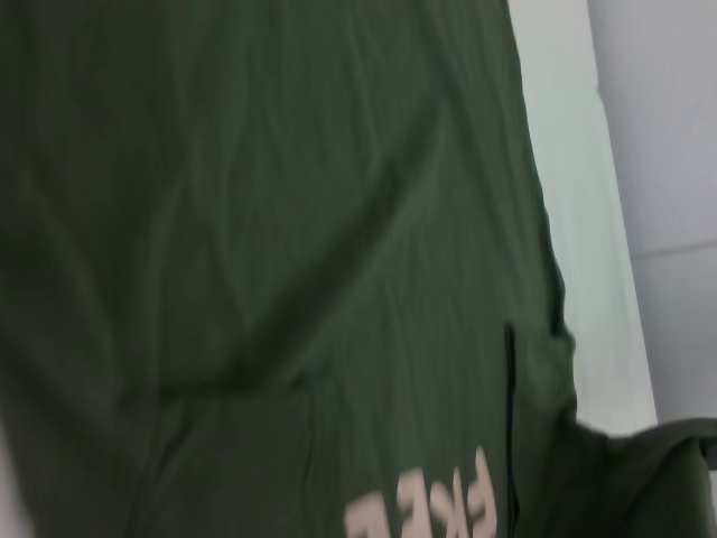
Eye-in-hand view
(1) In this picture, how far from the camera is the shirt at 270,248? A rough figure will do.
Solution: approx. 27 cm
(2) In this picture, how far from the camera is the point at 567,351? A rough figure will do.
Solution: approx. 52 cm
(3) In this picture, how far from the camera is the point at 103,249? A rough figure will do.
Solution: approx. 21 cm
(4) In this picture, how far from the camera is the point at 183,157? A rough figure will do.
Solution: approx. 24 cm
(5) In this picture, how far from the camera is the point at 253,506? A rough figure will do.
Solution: approx. 23 cm
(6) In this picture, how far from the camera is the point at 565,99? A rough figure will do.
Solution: approx. 68 cm
